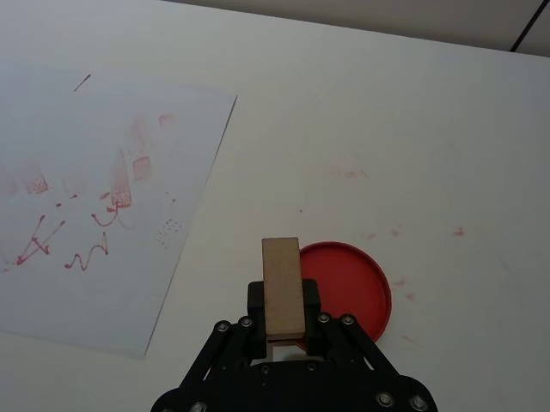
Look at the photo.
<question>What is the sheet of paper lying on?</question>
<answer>The paper is lying on a white surface.</answer>
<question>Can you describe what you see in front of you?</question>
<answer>My black gripper is holding a tan wooden block above a white surface, beside a round red dish or lid. To the left lies a sheet of white paper with red scribbles, smudges and dots on it. There are also a few faint red marks on the white surface itself.</answer>
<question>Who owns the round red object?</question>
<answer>I can't tell from the photo.</answer>
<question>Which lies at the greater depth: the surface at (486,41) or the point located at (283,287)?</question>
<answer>The surface at (486,41).</answer>
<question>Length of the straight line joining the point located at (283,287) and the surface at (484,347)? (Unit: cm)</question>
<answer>Around 16.8 cm.</answer>
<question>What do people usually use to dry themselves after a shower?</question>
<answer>A towel.</answer>
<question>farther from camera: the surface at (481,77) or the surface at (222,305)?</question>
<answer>The surface at (481,77).</answer>
